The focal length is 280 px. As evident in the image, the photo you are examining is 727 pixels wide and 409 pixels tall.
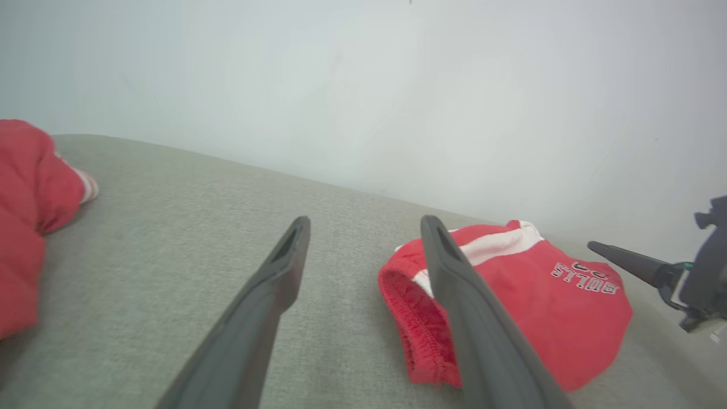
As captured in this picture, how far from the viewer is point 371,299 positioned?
211 mm

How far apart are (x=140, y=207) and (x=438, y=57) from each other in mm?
434

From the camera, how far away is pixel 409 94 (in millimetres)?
445

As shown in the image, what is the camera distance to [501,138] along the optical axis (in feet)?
1.62

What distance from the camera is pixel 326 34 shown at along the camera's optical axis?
1.297 feet

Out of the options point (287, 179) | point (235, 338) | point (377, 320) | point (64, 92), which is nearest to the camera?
point (235, 338)

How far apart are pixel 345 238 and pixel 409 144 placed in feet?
0.96

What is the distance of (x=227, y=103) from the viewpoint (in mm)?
438

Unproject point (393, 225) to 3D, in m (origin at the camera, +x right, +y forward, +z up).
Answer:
(0.033, 0.307, -0.008)

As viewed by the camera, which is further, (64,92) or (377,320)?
(64,92)

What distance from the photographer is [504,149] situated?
19.88 inches

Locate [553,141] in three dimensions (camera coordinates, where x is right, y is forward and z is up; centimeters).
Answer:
(35.4, 50.0, 14.4)

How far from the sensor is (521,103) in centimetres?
46.1

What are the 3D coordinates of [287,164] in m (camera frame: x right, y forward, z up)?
(-0.141, 0.500, 0.098)

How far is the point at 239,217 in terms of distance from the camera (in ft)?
0.80

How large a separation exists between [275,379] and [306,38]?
1.424ft

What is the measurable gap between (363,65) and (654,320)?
516 millimetres

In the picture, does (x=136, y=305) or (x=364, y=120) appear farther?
(x=364, y=120)

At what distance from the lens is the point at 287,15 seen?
379 millimetres

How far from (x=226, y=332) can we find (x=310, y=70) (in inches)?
17.45

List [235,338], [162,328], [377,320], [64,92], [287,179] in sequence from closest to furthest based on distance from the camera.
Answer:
[235,338] < [162,328] < [377,320] < [287,179] < [64,92]

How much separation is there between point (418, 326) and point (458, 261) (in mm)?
96

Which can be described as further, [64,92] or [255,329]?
[64,92]
